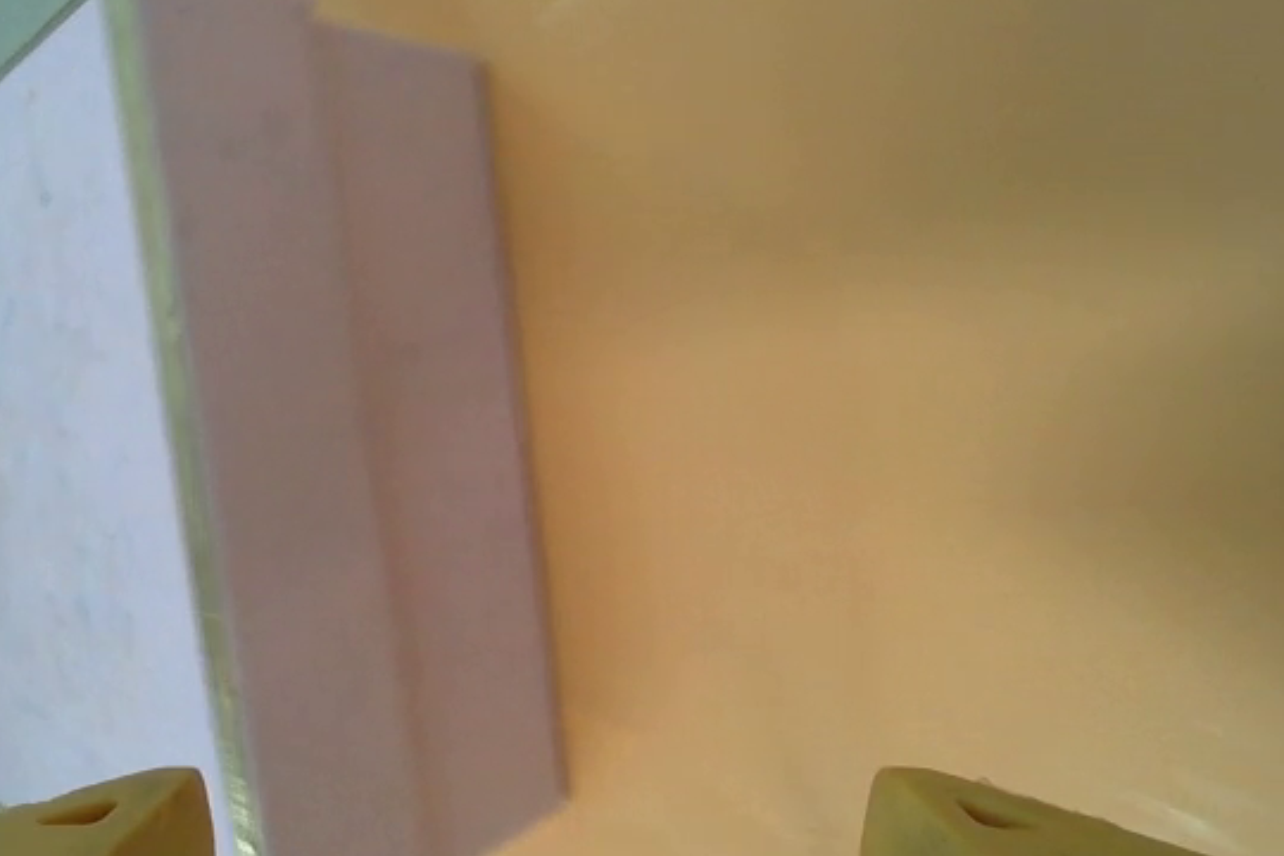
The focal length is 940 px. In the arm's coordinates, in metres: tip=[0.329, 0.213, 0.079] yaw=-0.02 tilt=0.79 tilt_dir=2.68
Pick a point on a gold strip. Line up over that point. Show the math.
Gold strip: at (165, 300)
Where the gripper would land: (840, 644)
Gap right in the image ≈ -0.066 m
Gap up in the image ≈ 0.052 m
Image right, in the arm's axes = (cos(yaw), sin(yaw)) = (cos(-0.02), sin(-0.02)) = (1.000, -0.020)
Image up, in the arm's axes = (-sin(yaw), cos(yaw)) = (0.020, 1.000)
Move = gap right * image right + gap up * image up = -0.066 * (1.000, -0.020) + 0.052 * (0.020, 1.000) = (-0.065, 0.053) m
Goal = tip + move = (0.329, 0.213) + (-0.065, 0.053) = (0.264, 0.266) m
Distance to move = sqrt((-0.065)^2 + 0.053^2) = 0.084 m
Lined up to begin with (within 0.02 m)? 0.084 >= 0.02, so no
